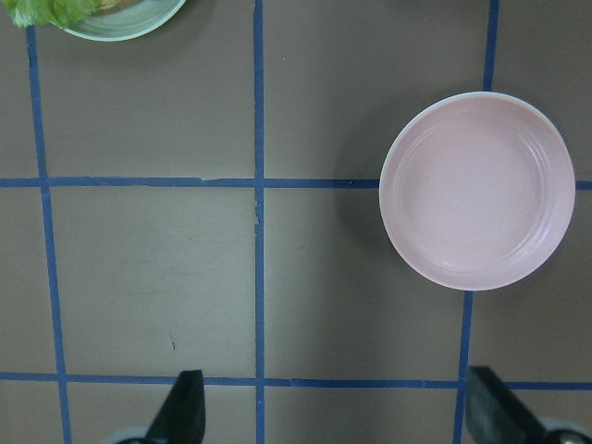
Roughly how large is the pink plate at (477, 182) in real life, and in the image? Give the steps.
Real size ≈ 20.1 cm
Edge pixels: (384, 222), (570, 160)
Size in the image = √((570 − 384)² + (222 − 160)²) = 196 px
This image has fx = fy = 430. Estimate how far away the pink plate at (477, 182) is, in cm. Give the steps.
Distance = focal length × real size / size in the image = 430 × 20.1 / 196 = 44.1 cm
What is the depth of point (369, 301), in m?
0.502
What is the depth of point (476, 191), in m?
0.472
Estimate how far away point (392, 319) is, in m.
0.505
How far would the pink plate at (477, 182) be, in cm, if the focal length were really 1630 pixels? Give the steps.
Distance = focal length × real size / size in the image = 1630 × 20.1 / 196 = 167.2 cm
